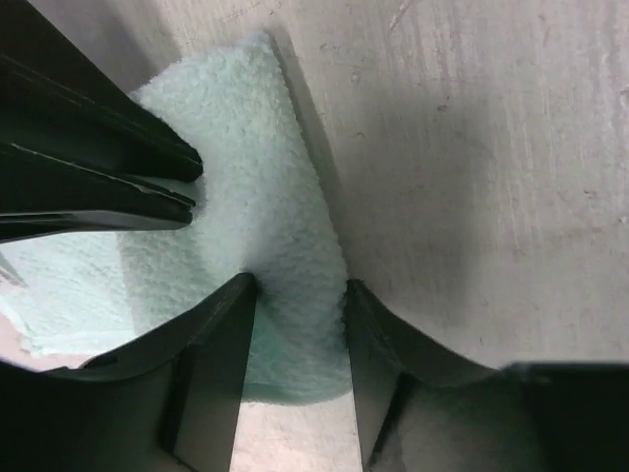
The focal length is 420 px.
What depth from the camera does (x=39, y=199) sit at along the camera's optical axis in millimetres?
106

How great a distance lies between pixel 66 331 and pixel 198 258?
0.145 meters

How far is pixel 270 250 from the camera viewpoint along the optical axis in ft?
0.458

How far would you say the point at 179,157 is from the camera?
5.35 inches

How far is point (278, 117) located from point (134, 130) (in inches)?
1.74

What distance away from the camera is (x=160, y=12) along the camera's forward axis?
0.451 feet

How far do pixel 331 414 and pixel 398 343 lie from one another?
11.7 centimetres

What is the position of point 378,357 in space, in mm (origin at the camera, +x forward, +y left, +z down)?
(78, -12, 23)

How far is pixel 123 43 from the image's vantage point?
14.9 centimetres

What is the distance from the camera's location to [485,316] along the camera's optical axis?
0.135 metres

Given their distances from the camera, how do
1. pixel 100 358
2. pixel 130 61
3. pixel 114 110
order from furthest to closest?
pixel 130 61 > pixel 114 110 > pixel 100 358

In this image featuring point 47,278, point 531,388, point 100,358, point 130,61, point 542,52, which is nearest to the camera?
point 531,388

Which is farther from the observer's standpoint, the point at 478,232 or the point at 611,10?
the point at 478,232

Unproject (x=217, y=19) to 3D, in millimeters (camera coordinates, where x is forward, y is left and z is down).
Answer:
(130, 31, -68)

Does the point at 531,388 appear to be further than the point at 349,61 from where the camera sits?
No

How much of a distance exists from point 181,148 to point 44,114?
39mm

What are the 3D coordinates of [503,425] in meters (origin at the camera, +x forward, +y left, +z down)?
(0.032, -0.015, 0.015)

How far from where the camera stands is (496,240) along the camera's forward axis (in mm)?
124

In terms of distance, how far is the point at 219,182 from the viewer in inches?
5.55

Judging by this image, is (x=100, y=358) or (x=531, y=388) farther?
(x=100, y=358)

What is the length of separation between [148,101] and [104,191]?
0.143 ft

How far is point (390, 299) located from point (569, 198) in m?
0.065

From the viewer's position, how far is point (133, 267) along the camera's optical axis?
172 millimetres
